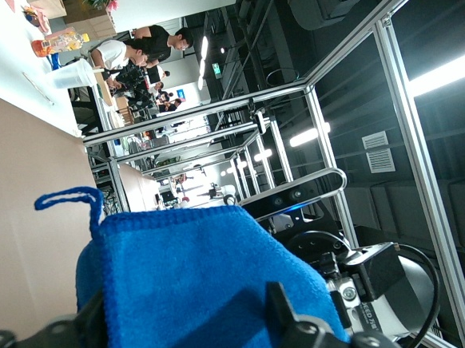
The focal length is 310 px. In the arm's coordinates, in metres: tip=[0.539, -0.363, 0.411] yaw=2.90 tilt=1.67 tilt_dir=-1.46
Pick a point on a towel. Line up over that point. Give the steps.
Towel: at (183, 274)
Where the gripper would land: (192, 304)
Gap right in the image ≈ -0.016 m
Gap up in the image ≈ -0.017 m (as if seen from straight overhead; perspective puts the point's pixel above the landing spot)
Image right, in the arm's axes = (cos(yaw), sin(yaw)) = (cos(2.90), sin(2.90)) = (-0.971, 0.239)
Image up, in the arm's axes = (-sin(yaw), cos(yaw)) = (-0.239, -0.971)
Move = gap right × image right + gap up × image up = -0.016 × (-0.971, 0.239) + (-0.017) × (-0.239, -0.971) = (0.020, 0.013) m
Goal = tip + move = (0.539, -0.363) + (0.020, 0.013) = (0.559, -0.350) m
Length of the move = √(0.020² + 0.013²) = 0.024 m
Lined up before moving (within 0.02 m)? 0.024 ≥ 0.02, so no
